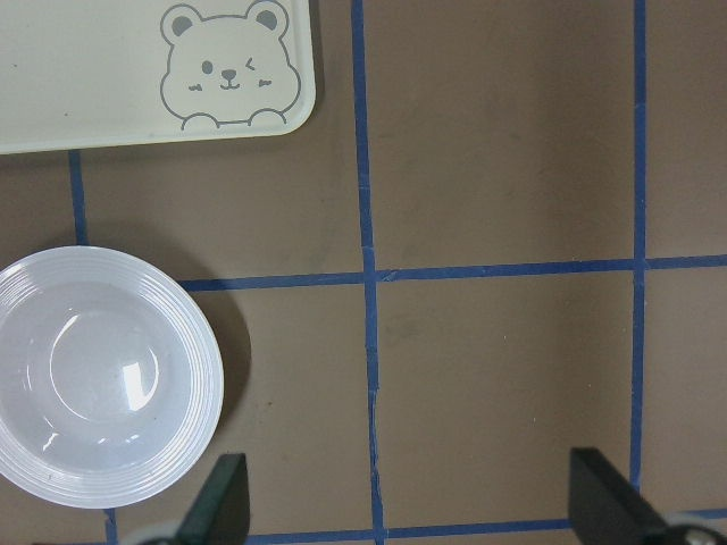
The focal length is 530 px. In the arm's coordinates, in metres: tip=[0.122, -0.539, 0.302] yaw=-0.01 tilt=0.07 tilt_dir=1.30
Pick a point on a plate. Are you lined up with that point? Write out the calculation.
Plate: at (111, 362)
Going straight down, the gripper lands at: (374, 322)
Offset right in the image: about -0.232 m
Offset up in the image: about -0.029 m
Image right, in the arm's axes = (cos(yaw), sin(yaw)) = (cos(-0.01), sin(-0.01)) = (1.000, -0.010)
Image up, in the arm's axes = (-sin(yaw), cos(yaw)) = (0.010, 1.000)
Move = offset right * image right + offset up * image up = -0.232 * (1.000, -0.010) + (-0.029) * (0.010, 1.000) = (-0.232, -0.027) m
Target = tip + move = (0.122, -0.539) + (-0.232, -0.027) = (-0.110, -0.566) m
Length of the move = sqrt((-0.232)^2 + (-0.027)^2) = 0.234 m
Lined up (within 0.02 m)? 0.234 >= 0.02, so no
